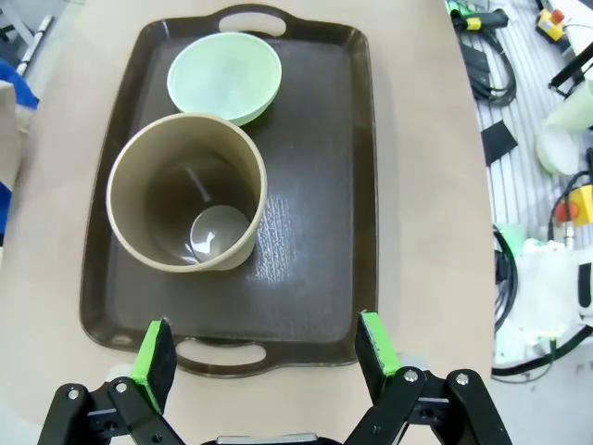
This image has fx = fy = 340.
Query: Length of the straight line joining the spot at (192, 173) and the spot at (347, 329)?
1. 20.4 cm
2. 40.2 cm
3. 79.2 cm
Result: 1
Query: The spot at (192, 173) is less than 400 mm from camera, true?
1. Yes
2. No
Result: 1
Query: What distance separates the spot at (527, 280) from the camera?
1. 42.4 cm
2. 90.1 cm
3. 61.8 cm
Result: 1
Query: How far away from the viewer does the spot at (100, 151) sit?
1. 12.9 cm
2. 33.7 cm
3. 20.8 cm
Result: 2
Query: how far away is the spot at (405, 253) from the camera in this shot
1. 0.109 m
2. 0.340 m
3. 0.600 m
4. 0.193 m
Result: 2
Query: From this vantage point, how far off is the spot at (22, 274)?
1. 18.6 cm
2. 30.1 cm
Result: 2
